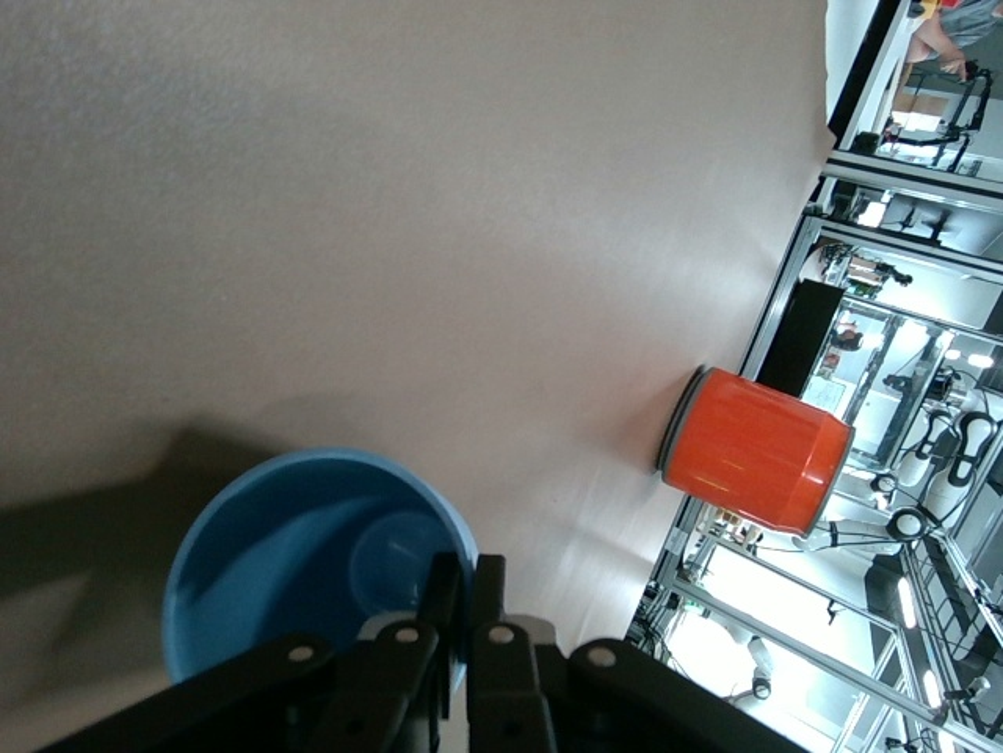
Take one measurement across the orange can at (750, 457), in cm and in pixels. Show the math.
Physical size ≈ 16.7 cm
Opposite edges: (729, 510), (778, 391)
Size in the image = sqrt((778 - 729)^2 + (510 - 391)^2) = 129 px
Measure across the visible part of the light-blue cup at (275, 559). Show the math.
Physical size ≈ 7.2 cm
Opposite edges: (168, 580), (463, 523)
Size in the image = sqrt((463 - 168)^2 + (580 - 523)^2) = 300 px
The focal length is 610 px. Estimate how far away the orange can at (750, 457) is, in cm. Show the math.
Distance = focal length * physical size / size in the image = 610 * 16.7 / 129 = 79.0 cm
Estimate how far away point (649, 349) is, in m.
0.566
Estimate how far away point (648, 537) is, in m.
1.024
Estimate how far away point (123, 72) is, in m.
0.117
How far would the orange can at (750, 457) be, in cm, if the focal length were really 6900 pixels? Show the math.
Distance = focal length * physical size / size in the image = 6900 * 16.7 / 129 = 893.3 cm
